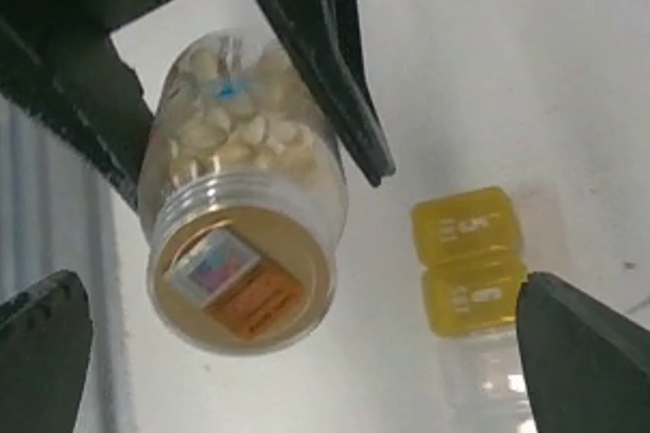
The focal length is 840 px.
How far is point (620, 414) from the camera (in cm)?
10.1
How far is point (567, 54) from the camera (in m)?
0.38
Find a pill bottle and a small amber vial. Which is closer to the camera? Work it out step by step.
Pill bottle: pixel (239, 186), depth ≈ 17.2 cm
Small amber vial: pixel (474, 222), depth ≈ 34.5 cm
Compare the depths: 17.2 < 34.5
Closer: pill bottle
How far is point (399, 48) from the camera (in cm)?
41.5
